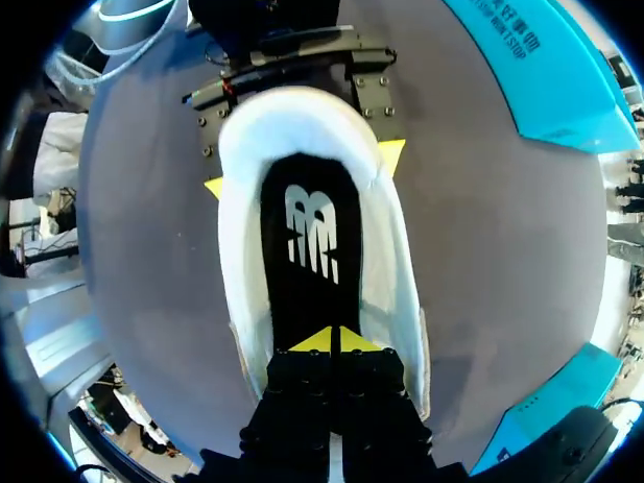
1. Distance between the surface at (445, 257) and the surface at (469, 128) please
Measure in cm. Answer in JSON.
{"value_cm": 12.5}
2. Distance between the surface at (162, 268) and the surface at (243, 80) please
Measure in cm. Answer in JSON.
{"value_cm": 18.5}
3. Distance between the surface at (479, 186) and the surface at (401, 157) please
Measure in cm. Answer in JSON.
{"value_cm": 8.0}
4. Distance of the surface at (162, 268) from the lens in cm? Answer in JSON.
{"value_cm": 17.9}
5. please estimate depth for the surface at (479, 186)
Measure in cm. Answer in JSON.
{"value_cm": 15.7}
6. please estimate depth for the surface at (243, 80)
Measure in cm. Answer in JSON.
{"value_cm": 10.2}
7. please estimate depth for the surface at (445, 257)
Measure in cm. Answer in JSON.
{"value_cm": 16.4}
